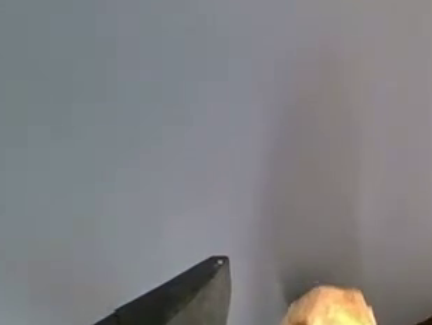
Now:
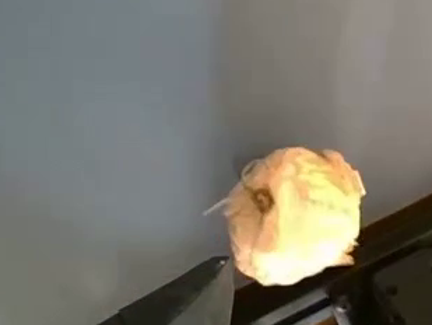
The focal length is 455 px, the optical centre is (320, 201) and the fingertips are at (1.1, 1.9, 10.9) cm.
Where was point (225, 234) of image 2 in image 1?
out of view
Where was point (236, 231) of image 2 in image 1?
out of view
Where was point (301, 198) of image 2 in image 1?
out of view
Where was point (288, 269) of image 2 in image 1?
out of view
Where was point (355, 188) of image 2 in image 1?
[369, 321]
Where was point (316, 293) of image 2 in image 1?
out of view
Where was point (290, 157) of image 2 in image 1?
[321, 298]
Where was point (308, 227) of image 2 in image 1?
out of view
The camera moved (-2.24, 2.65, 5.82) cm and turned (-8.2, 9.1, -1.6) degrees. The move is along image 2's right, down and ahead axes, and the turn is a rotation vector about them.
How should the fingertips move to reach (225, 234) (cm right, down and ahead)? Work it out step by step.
In image 1: out of view, so can't triangulate
Depth by eye ~ 17.5 cm
Right of the camera = (x - centre x) * depth / focal length = (225 - 320) * 17.5 / 455 = -3.7 cm
Down from the camera = (y - centre y) * depth / focal length = (234 - 201) * 17.5 / 455 = 1.3 cm
Offset = (right, down, depth) - fingertips = (-3.7, 1.3, 17.5) - (1.1, 1.9, 10.9) = (-4.8, -0.6, 6.6) cm
Between the fingers? no
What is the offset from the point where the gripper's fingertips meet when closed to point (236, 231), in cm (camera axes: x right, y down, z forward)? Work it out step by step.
In image 1: out of view, so can't triangulate
Depth by eye ~ 14.2 cm
Right of the camera = (x - centre x) * depth / focal length = (236 - 320) * 14.2 / 455 = -2.6 cm
Down from the camera = (y - centre y) * depth / focal length = (231 - 201) * 14.2 / 455 = 0.9 cm
Offset = (right, down, depth) - fingertips = (-2.6, 0.9, 14.2) - (1.1, 1.9, 10.9) = (-3.7, -1.0, 3.3) cm
Between the fingers? no
